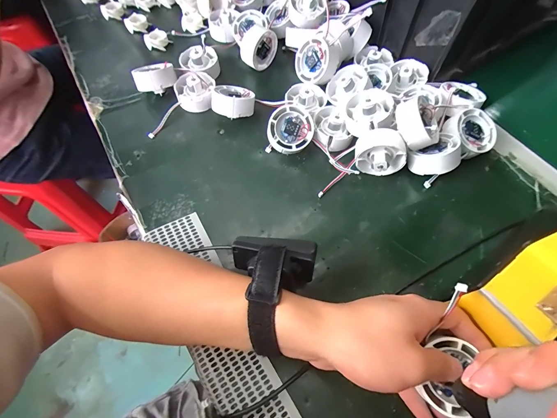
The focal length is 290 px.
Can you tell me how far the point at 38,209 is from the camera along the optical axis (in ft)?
3.518

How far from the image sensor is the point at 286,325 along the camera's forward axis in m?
0.203

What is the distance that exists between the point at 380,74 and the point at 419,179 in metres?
0.150

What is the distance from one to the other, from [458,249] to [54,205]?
99.8 cm

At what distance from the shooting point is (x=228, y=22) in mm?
463

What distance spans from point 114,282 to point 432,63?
440 mm

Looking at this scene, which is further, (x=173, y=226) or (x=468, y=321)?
(x=173, y=226)

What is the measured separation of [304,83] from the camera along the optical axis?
1.268 ft

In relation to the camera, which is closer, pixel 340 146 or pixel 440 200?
pixel 440 200

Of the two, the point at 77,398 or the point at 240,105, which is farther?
the point at 77,398

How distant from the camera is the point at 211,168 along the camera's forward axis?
35.7 centimetres

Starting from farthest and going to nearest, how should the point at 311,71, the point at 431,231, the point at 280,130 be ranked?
the point at 311,71, the point at 280,130, the point at 431,231

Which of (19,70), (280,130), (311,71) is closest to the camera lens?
(280,130)

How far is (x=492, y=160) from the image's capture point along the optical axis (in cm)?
34.6

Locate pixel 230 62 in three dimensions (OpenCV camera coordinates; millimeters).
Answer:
(-81, -246, 491)

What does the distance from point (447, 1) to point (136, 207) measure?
17.60 inches

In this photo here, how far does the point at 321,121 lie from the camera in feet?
1.220

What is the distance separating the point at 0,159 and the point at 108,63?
35.8cm

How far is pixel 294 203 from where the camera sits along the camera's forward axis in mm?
333

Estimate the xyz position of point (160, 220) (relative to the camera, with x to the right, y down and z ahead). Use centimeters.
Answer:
(-13.1, 1.3, 32.5)

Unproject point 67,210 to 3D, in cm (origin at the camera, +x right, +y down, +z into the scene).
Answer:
(-64.0, 0.6, 88.5)

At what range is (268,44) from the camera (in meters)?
0.421

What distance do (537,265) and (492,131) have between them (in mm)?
195
